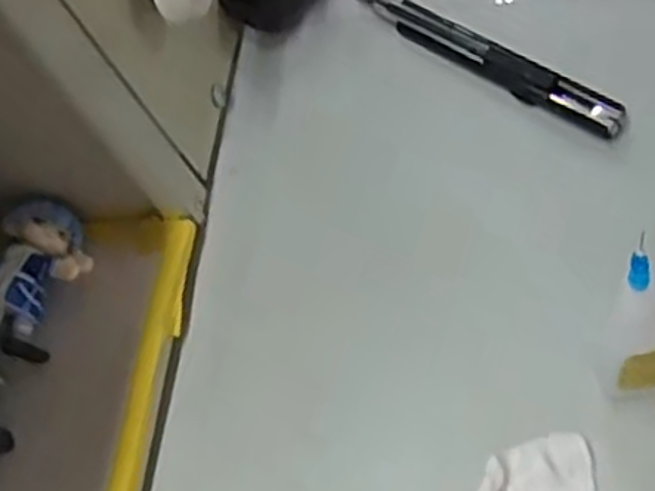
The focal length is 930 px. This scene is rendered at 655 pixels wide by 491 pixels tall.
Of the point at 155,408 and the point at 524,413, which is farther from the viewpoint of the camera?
the point at 155,408

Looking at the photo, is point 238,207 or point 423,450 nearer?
point 423,450

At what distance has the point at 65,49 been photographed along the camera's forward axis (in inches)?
13.01

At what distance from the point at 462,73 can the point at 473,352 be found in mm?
130

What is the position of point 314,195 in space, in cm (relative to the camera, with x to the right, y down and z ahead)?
(-0.5, -2.0, 39.7)

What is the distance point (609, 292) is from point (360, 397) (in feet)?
0.335

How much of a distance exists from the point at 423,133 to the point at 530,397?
128 mm

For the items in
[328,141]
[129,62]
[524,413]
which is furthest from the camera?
[328,141]

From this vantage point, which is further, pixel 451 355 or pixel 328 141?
pixel 328 141

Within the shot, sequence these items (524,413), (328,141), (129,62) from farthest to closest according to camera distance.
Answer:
(328,141) > (129,62) > (524,413)

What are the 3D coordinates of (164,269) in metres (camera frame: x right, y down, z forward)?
(-0.064, 0.010, 0.390)

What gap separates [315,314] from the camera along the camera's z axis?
37.1cm

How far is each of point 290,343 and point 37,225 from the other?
4.18 inches

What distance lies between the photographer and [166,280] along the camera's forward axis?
388mm

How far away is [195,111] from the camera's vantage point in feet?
1.347

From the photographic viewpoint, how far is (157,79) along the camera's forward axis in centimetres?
38.1

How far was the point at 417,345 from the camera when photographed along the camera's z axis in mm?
353

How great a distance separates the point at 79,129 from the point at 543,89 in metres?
0.178

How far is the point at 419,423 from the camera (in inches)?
13.28

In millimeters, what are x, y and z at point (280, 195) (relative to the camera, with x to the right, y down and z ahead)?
(-19, -20, 401)

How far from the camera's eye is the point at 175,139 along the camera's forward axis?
0.392 m

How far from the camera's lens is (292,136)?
0.412 meters

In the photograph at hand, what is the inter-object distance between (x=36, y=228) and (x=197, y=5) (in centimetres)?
10.5
